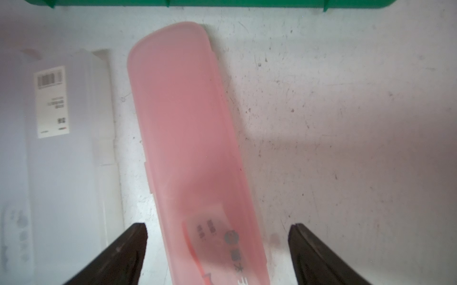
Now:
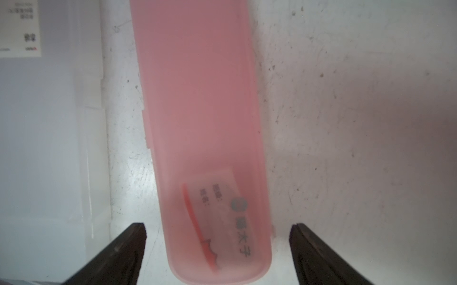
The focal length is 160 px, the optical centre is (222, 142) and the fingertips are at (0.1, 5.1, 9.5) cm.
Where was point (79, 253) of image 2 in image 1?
out of view
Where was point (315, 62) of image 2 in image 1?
[284, 100]
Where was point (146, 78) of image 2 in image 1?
[146, 137]
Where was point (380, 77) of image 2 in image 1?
[346, 104]
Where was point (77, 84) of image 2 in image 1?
[94, 149]
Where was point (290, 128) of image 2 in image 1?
[272, 160]
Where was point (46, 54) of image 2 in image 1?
[73, 130]
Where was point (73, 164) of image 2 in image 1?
[92, 215]
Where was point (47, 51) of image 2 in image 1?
[73, 128]
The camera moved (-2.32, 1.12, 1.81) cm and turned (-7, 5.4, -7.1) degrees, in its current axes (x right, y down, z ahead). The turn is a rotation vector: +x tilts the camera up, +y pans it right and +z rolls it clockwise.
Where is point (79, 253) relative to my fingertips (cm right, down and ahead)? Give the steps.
Same point in image 1: out of view, so can't triangulate
Depth ≈ 11.4 cm
Right of the camera ≈ -10.2 cm
Down from the camera ≈ 7.4 cm
From the fingertips = (right, down, depth) - fingertips = (-10.2, 7.4, 11.4) - (0.1, 5.1, 9.5) = (-10.3, 2.3, 1.9) cm
If I closed now, would that point be between the fingertips? no
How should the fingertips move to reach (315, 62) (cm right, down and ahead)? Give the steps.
Same point in image 1: (284, 100)
Lens distortion: small
With the camera's turn undone = (284, 100) rotated by (7, -5.4, 7.1) degrees = (275, 87)
Shift in x = 275 - 315 = -40 px
Pixels from centre = 275 - 222 = 53 px
Depth = (focal length · move right - pixels from centre · move ahead) / shift = (160 · (-2.32) - 53 · 1.81) / (-40) = (-371.2 - 95.93) / (-40) = -467.13 / (-40) = 11.7 cm
Right of the camera ≈ 6.8 cm
Down from the camera ≈ -5.5 cm
From the fingertips = (right, down, depth) - fingertips = (6.8, -5.5, 11.7) - (0.1, 5.1, 9.5) = (6.7, -10.6, 2.2) cm
If I closed now, would that point be between the fingertips? no
